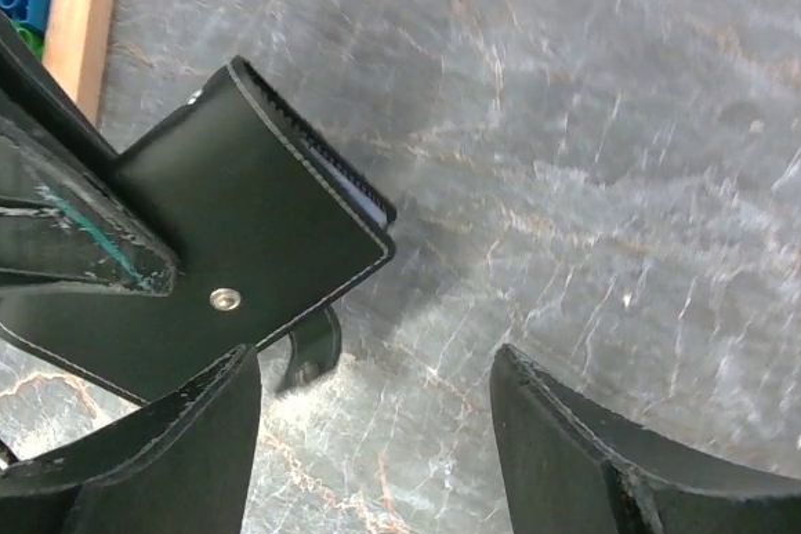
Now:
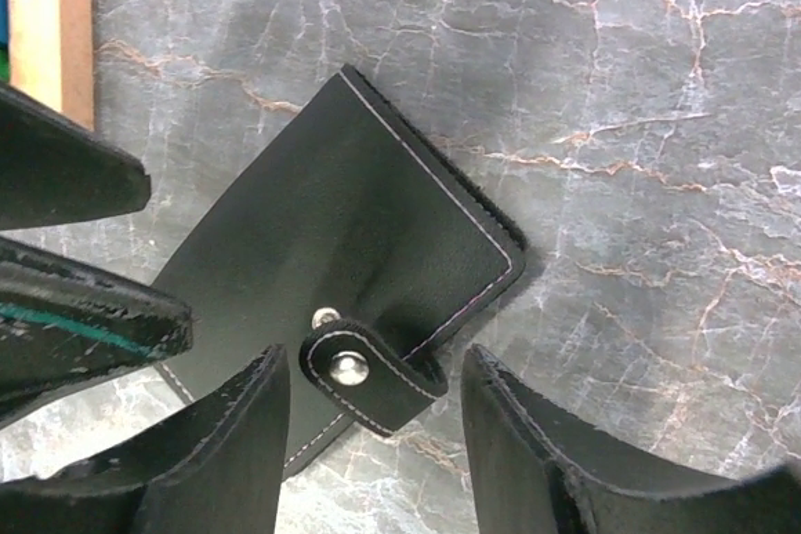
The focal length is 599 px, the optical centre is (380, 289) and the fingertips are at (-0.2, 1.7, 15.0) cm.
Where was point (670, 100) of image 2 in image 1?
[480, 116]
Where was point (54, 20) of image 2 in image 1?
[82, 21]
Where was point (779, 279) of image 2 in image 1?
[534, 230]
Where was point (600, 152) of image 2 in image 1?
[436, 145]
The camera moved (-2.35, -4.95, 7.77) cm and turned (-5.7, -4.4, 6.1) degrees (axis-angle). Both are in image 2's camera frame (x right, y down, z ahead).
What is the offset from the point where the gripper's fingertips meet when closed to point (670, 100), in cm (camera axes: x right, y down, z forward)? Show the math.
Match in image 1: (480, 116)
Lens distortion: small
Corrected for the turn = (480, 116) rotated by (5.7, 4.4, -6.1) degrees = (509, 33)
Parallax in x = 509 - 670 = -161 px
Pixels from centre = 509 - 380 = 129 px
Depth = (focal length * move right - pixels from centre * move ahead) / parallax = (599 * (-2.35) - 129 * 7.77) / (-161) = (-1407.65 - 1002.33) / (-161) = -2409.98 / (-161) = 15.0 cm
Right of the camera = (x - centre x) * depth / focal length = (670 - 380) * 15.0 / 599 = 7.3 cm
Down from the camera = (y - centre y) * depth / focal length = (100 - 289) * 15.0 / 599 = -4.7 cm
From the fingertips = (right, down, depth) - fingertips = (7.3, -4.7, 15.0) - (-0.2, 1.7, 15.0) = (7.5, -6.4, 0.0) cm
Between the fingers? no
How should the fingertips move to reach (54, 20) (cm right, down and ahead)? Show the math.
Match in image 1: (82, 21)
Lens distortion: small
Corrected for the turn = (82, 21) rotated by (5.7, 4.4, -6.1) degrees = (95, -10)
Parallax in x = 95 - 54 = 41 px
Pixels from centre = 95 - 380 = -285 px
Depth = (focal length * move right - pixels from centre * move ahead) / parallax = (599 * (-2.35) - (-285) * 7.77) / 41 = (-1407.65 - (-2214.45)) / 41 = 806.8 / 41 = 19.7 cm
Right of the camera: about -10.9 cm
Down from the camera: about -9.0 cm
From the fingertips = (right, down, depth) - fingertips = (-10.9, -9.0, 19.7) - (-0.2, 1.7, 15.0) = (-10.7, -10.7, 4.7) cm
Between the fingers? no
